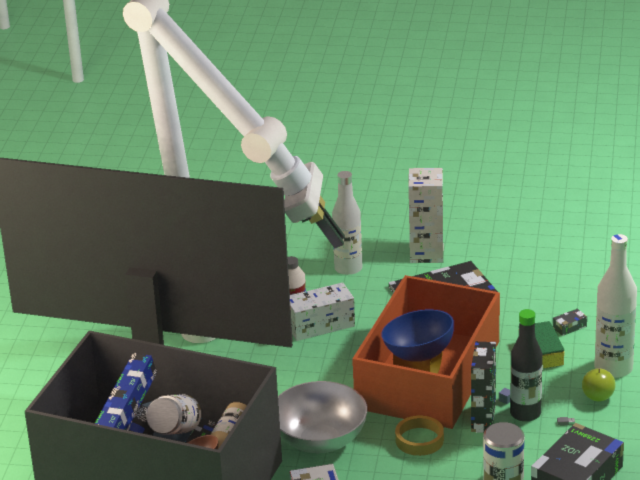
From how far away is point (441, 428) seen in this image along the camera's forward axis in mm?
3939

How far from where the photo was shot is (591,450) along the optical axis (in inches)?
150.00

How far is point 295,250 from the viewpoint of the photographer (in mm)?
4518

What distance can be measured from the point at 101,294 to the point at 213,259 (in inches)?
10.30

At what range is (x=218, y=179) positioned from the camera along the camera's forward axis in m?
4.780

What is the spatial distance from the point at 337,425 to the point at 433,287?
0.380 metres

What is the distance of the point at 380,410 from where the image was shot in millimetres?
4017

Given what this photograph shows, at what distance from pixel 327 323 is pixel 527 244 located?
0.530 m

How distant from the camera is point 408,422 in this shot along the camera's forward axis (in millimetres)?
3967

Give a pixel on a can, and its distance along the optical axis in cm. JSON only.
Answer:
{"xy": [503, 452], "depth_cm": 375.8}

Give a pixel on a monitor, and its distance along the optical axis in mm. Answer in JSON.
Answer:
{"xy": [146, 251], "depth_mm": 3951}

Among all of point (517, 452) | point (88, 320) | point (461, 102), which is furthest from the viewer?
point (461, 102)

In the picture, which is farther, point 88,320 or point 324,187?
point 324,187

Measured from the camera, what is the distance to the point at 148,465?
367.3 centimetres

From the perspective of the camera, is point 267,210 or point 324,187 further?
point 324,187

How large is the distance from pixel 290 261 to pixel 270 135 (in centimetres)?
48.5

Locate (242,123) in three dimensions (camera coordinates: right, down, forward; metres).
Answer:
(-0.143, -0.215, 3.843)

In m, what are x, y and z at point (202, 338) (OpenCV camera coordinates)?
(-0.239, 0.200, 4.231)

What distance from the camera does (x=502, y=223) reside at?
15.009 feet
